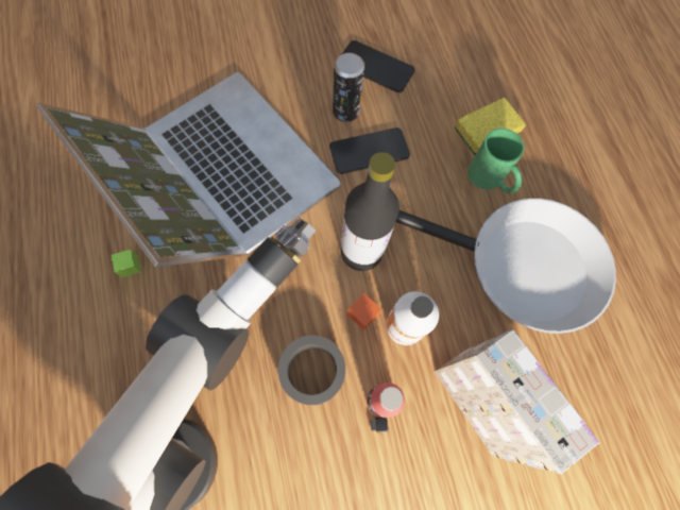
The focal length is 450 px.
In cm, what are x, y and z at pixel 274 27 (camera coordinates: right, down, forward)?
(-14.0, -49.0, 97.3)

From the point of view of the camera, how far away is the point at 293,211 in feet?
2.69

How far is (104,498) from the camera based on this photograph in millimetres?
443

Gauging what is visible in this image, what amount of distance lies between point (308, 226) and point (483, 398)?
345 millimetres

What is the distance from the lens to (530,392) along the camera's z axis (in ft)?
1.74

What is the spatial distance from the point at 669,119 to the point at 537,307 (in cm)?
51.9

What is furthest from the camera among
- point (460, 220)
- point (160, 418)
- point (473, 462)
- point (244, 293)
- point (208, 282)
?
point (460, 220)

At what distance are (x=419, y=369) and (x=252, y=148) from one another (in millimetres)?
503

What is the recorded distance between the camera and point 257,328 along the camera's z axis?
0.76 m

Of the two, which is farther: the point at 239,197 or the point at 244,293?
the point at 239,197

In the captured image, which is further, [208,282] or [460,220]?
[460,220]

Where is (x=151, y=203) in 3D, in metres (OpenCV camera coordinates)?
(-0.290, -0.079, 0.696)

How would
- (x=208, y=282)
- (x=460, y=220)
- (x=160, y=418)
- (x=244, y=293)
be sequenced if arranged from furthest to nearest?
1. (x=460, y=220)
2. (x=208, y=282)
3. (x=244, y=293)
4. (x=160, y=418)

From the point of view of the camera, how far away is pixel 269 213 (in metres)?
0.81

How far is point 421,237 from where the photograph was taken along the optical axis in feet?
2.70

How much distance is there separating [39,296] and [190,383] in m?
0.37

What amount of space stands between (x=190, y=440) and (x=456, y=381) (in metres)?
0.40

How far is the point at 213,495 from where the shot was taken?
2.215 ft

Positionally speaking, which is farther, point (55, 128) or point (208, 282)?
point (208, 282)

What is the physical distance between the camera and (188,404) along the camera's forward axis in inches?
22.92

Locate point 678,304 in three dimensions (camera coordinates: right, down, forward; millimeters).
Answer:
(596, 87, 798)

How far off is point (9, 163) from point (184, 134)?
0.33 m

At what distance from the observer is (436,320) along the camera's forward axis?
0.67 meters
